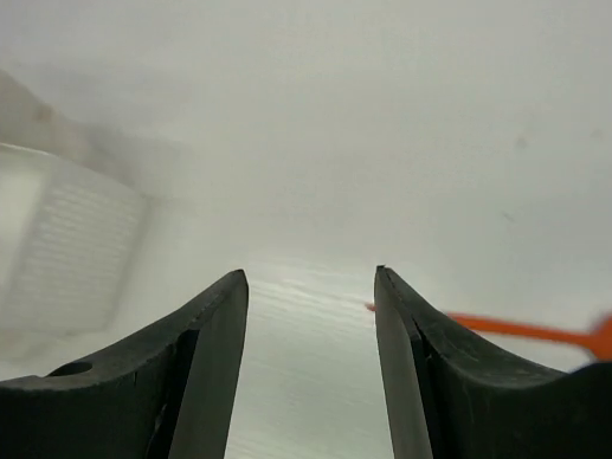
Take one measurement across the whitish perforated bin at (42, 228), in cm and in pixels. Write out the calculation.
Actual size ≈ 12.4 cm
Opposite edges: (16, 328), (48, 155)
Size in the image = √((48 - 16)² + (328 - 155)²) = 176 px
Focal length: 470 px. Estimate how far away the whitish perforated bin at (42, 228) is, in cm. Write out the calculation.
Distance = focal length × actual size / size in the image = 470 × 12.4 / 176 = 33.1 cm
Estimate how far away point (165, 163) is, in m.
0.376
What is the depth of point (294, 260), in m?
0.323
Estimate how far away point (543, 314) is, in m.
0.266
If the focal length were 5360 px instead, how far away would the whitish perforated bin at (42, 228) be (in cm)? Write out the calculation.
Distance = focal length × actual size / size in the image = 5360 × 12.4 / 176 = 377.6 cm
